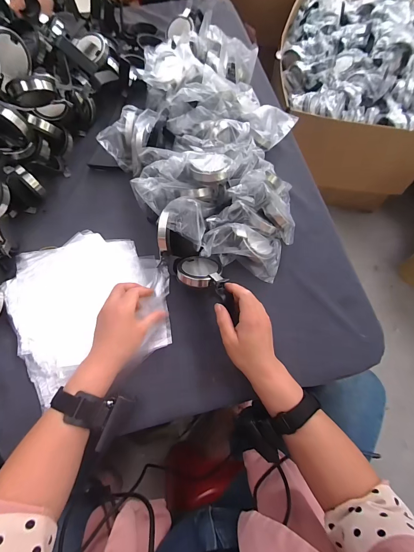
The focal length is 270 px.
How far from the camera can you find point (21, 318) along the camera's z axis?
40.8 centimetres

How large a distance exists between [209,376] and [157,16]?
84.5 cm

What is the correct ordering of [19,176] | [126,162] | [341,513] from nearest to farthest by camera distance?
1. [341,513]
2. [19,176]
3. [126,162]

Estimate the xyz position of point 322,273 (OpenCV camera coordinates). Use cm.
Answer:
(19.6, -0.5, 46.7)

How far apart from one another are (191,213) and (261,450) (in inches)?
13.61

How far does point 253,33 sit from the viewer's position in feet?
2.586

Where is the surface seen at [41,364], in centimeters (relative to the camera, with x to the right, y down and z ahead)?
(-23.7, 12.6, 39.3)

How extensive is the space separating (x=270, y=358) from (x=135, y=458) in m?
0.606

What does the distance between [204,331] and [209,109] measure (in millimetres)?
373

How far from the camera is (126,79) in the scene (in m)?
0.543

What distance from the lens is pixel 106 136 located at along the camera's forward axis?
468 mm

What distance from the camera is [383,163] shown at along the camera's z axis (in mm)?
930

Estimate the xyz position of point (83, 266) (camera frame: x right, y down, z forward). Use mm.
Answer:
(-200, -16, 446)

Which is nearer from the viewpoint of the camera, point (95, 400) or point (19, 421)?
point (95, 400)

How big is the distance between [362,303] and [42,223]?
56.4 cm

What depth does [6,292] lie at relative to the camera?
0.415 metres

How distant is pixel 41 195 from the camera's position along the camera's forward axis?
468 mm

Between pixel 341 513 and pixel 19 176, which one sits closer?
pixel 341 513

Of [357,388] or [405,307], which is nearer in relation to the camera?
[357,388]

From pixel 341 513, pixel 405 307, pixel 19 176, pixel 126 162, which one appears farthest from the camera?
pixel 405 307

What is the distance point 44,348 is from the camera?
39.6 cm

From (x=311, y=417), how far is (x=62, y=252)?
0.440 meters

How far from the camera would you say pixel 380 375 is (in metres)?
0.859
